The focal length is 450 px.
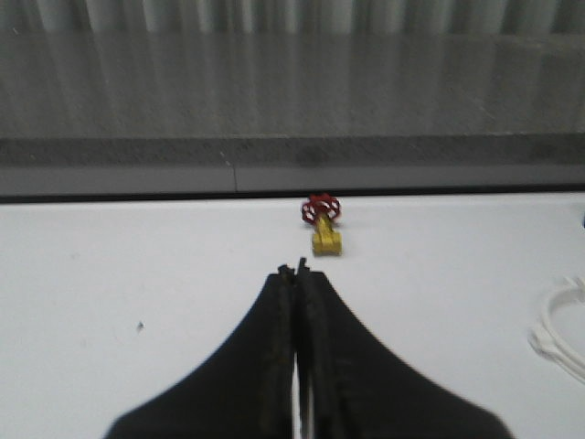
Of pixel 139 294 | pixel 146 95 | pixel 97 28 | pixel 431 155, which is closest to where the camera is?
pixel 139 294

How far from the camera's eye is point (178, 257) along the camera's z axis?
535 mm

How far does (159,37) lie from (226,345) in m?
1.132

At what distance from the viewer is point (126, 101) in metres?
0.709

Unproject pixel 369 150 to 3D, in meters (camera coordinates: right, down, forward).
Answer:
(0.105, -0.067, 0.618)

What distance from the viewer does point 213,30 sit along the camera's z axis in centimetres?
112.8

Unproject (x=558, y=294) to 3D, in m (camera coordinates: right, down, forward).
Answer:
(0.270, 0.097, 0.460)

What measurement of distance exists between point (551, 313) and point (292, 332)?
440mm

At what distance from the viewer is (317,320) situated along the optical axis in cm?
9.3

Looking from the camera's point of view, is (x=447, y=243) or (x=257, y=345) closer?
(x=257, y=345)

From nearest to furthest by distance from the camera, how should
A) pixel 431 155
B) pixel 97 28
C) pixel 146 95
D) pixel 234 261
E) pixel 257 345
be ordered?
pixel 257 345, pixel 234 261, pixel 431 155, pixel 146 95, pixel 97 28

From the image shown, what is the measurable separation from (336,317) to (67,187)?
0.625m

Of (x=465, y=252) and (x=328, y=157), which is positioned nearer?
(x=465, y=252)

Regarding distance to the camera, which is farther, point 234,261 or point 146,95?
point 146,95

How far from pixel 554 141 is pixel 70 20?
3.576 ft

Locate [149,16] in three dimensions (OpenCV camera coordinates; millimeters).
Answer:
(-349, -442, 1095)

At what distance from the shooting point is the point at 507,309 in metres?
0.461

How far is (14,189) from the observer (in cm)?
62.7

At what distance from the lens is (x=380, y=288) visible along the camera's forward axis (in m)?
0.490

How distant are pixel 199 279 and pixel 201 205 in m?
0.162

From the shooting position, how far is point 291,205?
0.639 m

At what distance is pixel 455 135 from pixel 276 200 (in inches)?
10.36

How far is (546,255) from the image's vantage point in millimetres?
538
